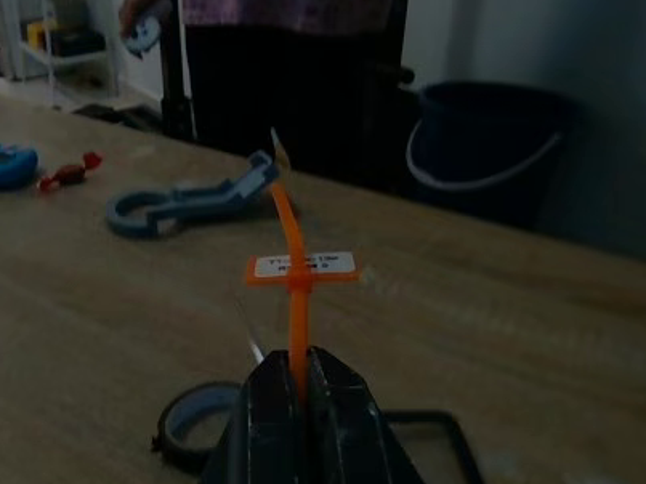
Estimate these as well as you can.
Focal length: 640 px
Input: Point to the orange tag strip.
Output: [298, 308]
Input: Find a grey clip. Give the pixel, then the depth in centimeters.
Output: [189, 204], 51.0 centimetres
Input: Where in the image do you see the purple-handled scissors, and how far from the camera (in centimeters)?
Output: Purple-handled scissors not found
